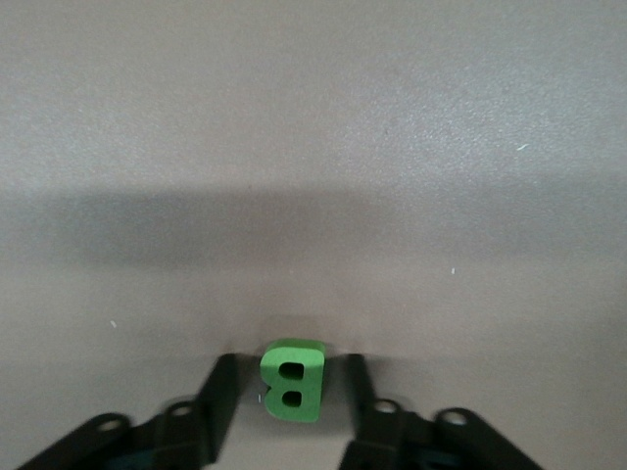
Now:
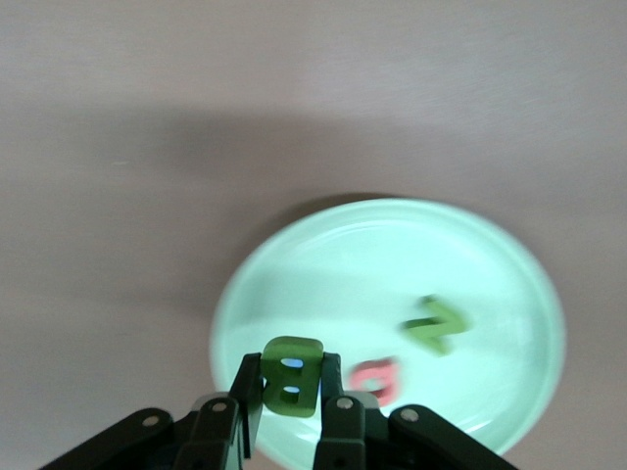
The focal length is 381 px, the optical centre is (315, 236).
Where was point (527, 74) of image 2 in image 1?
out of view
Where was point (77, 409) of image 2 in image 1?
out of view
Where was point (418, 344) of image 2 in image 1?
out of view
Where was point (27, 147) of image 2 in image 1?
[377, 143]
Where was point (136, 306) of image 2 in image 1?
[526, 383]
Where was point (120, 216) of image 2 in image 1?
[517, 237]
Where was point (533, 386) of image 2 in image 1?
out of view
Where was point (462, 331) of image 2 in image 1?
out of view
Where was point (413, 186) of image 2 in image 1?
out of view
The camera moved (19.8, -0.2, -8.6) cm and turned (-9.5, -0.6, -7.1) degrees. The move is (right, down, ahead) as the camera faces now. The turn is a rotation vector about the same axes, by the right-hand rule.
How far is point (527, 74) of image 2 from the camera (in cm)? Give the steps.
Match in image 1: out of view, so can't triangulate
Estimated depth ≈ 19.4 cm
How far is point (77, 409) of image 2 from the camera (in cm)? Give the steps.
Match in image 1: out of view, so can't triangulate
Estimated depth ≈ 27.6 cm
